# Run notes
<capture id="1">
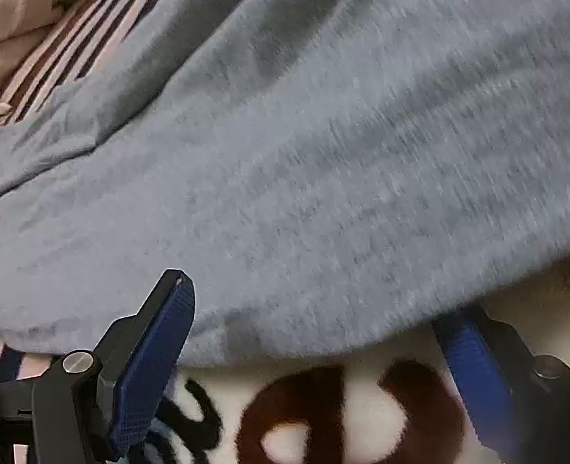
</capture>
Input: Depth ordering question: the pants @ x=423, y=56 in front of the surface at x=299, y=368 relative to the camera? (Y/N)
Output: Y
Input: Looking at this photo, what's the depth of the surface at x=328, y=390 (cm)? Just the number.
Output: 13.3
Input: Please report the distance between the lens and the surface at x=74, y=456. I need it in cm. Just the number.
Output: 5.6
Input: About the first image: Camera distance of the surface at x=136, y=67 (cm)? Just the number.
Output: 25.1
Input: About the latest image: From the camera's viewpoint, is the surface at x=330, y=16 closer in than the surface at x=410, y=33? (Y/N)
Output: N
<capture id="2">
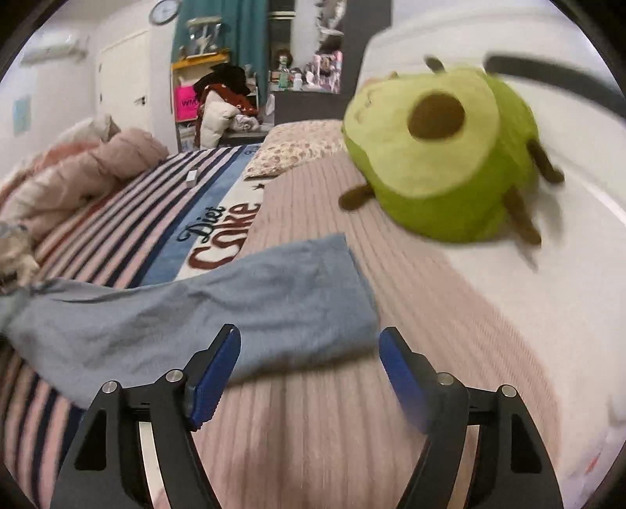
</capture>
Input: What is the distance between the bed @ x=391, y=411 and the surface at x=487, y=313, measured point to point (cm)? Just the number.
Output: 12.0
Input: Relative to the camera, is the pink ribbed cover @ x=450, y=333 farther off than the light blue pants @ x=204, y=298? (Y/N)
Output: N
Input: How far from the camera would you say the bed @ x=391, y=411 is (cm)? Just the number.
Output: 12.1
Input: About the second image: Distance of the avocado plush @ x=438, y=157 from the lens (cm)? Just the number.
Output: 23.8
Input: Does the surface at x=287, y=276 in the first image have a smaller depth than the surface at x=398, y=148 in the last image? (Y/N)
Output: Y
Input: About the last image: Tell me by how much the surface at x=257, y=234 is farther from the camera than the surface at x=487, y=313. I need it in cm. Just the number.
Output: 17.6
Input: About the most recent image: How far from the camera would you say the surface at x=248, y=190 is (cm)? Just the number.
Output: 58.9
